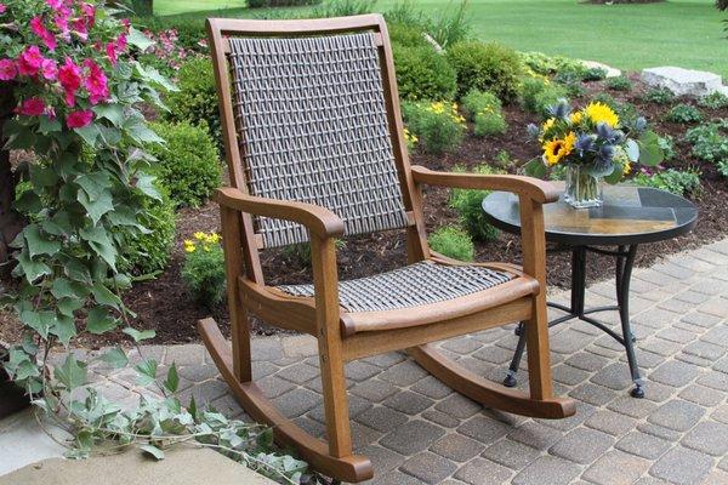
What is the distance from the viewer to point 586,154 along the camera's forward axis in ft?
9.85

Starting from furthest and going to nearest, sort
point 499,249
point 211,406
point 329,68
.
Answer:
point 499,249, point 329,68, point 211,406

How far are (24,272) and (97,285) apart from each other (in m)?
0.19

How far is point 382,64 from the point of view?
323cm

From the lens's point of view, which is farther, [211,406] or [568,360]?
[568,360]

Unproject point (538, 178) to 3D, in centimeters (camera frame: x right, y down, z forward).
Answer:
(53, -19, 291)

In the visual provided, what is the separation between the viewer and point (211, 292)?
11.4 feet

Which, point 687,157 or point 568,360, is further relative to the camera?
point 687,157

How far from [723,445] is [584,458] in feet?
1.34

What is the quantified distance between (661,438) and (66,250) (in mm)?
1704

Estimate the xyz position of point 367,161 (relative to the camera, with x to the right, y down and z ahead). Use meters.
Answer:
(0.01, -0.27, 3.16)

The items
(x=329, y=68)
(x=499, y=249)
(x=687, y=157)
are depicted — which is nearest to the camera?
(x=329, y=68)

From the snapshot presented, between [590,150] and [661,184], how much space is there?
1986 mm

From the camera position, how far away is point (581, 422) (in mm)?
2807

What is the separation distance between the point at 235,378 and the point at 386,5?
12972 mm

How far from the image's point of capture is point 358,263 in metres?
3.95

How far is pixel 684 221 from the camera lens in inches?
115

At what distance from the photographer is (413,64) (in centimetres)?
577

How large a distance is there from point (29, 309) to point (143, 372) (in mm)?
322

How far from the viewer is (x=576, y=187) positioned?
10.3 ft

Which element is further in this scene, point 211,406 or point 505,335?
point 505,335

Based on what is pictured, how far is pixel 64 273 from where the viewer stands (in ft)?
7.34

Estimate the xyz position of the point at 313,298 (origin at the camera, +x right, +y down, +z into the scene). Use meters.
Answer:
(-0.13, 0.15, 2.47)
